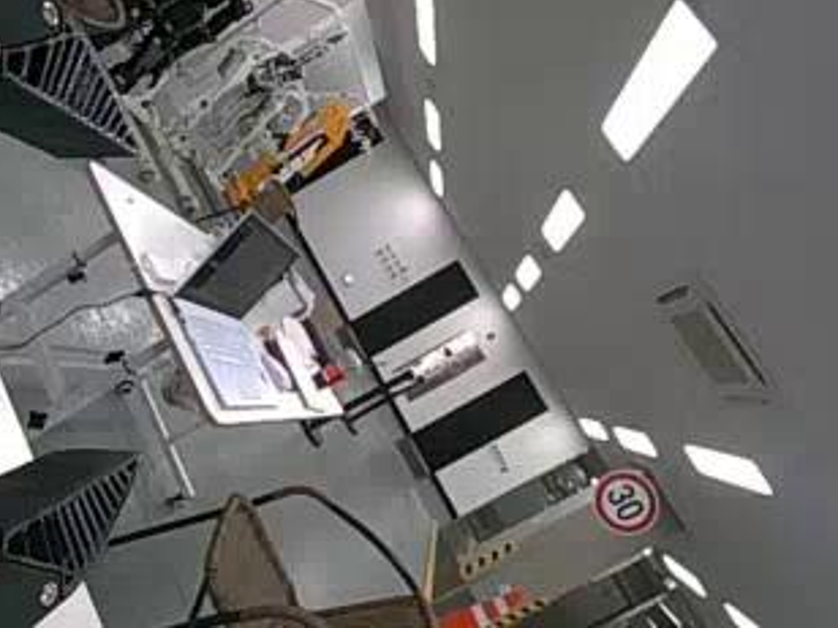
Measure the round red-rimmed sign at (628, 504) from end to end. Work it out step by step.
Physical size ≈ 45.8 cm
Edges: (628, 471), (628, 534)
Apparent size = 534 - 471 = 63 px
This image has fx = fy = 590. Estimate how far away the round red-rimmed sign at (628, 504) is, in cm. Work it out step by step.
Depth = focal length × physical size / apparent size = 590 × 45.8 / 63 = 428.9 cm
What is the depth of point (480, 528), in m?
9.233
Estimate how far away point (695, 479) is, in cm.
577.5
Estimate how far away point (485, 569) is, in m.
7.511
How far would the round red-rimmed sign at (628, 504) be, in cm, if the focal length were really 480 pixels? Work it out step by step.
Depth = focal length × physical size / apparent size = 480 × 45.8 / 63 = 349.0 cm
